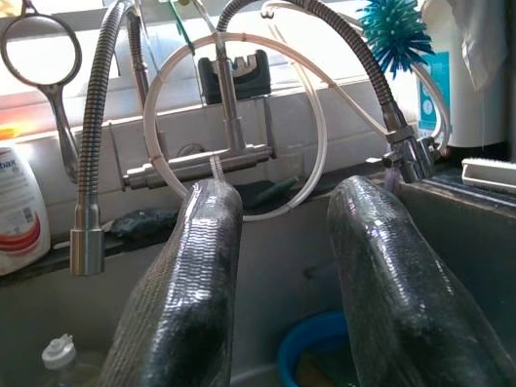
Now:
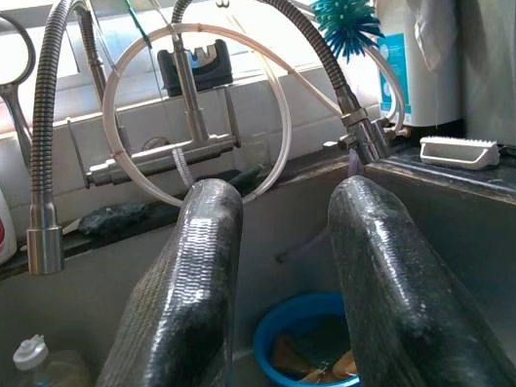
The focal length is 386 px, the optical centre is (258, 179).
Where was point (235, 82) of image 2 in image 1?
[273, 93]
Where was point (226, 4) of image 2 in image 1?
[271, 15]
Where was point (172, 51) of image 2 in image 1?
[214, 59]
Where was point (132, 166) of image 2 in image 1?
[168, 171]
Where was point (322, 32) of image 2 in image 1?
[370, 47]
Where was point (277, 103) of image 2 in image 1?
[314, 116]
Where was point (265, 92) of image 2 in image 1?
[303, 104]
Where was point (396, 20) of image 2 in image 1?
[442, 38]
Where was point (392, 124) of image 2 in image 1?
[436, 143]
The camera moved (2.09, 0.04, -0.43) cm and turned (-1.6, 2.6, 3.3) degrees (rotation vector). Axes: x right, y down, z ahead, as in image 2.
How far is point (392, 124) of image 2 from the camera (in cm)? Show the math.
In image 1: (436, 143)
Lens distortion: small
Corrected for the turn = (436, 143) rotated by (1.6, -2.6, -3.3) degrees = (413, 123)
Parallax in x = 413 - 392 = 21 px
Pixels from centre = 413 - 258 = 155 px
Depth = (focal length · move right - pixels from centre · move ahead) / parallax = (386 · 2.09 - 155 · (-0.43)) / 21 = (806.74 - (-66.65)) / 21 = 873.39 / 21 = 41.6 cm
